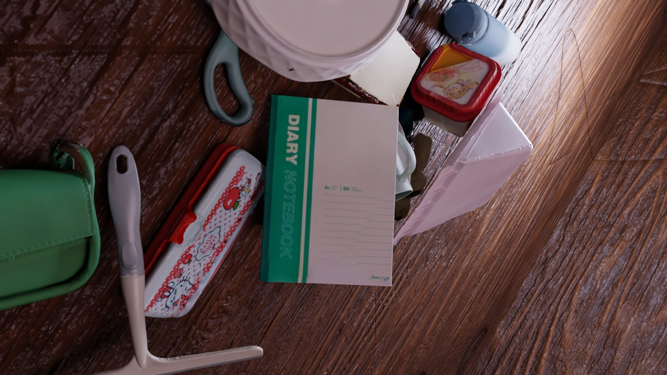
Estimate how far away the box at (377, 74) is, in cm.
57.7
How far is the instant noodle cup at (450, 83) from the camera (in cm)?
77.9
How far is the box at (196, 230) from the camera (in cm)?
52.0
